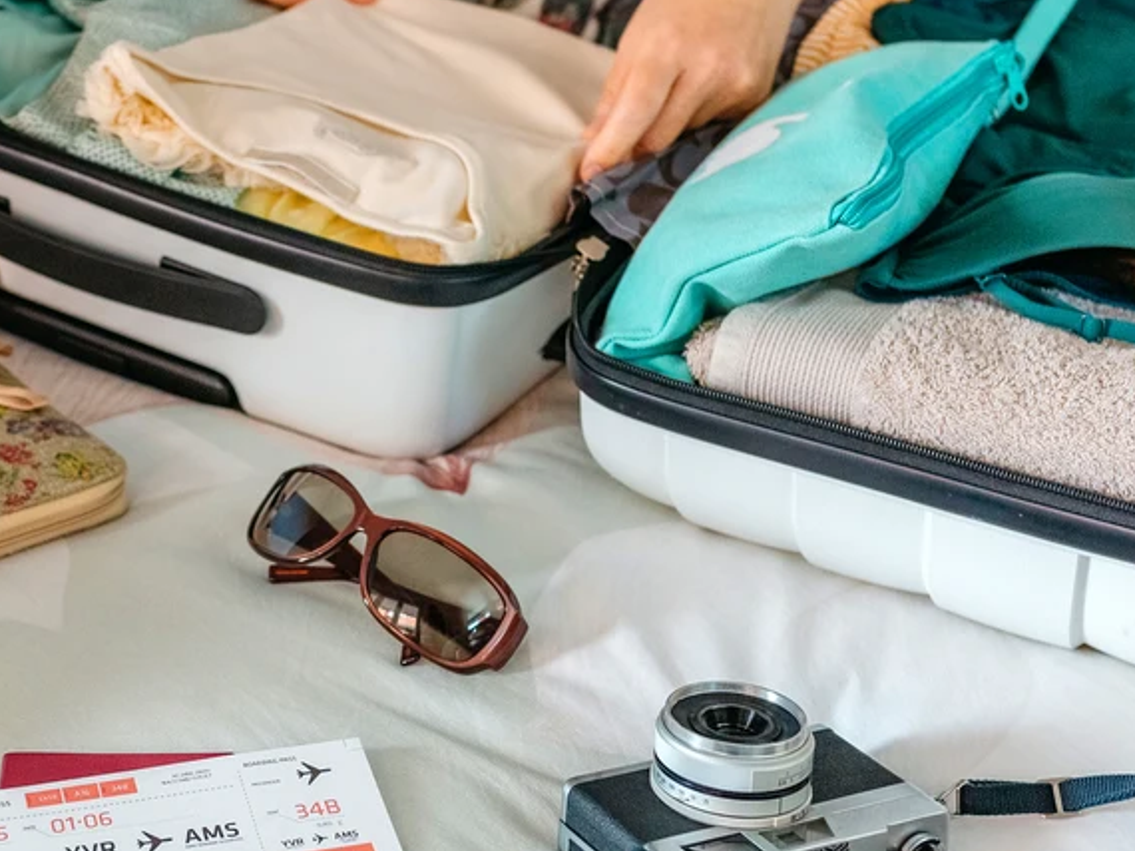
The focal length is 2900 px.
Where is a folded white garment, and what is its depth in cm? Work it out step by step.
Location: (371, 114)
Endpoints: (86, 88), (580, 128)
Apparent size = √((580 − 86)² + (128 − 88)²) = 496 px
True size ≈ 26.6 cm
Distance from the camera = focal length × true size ÷ apparent size = 2900 × 26.6 ÷ 496 = 155.5 cm
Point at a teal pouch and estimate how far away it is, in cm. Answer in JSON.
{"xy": [819, 180], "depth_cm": 142.0}
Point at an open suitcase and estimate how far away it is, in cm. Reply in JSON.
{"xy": [186, 248], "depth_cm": 154.5}
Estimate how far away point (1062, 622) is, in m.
1.372
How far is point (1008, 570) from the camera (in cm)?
137.1
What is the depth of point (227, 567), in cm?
145.4
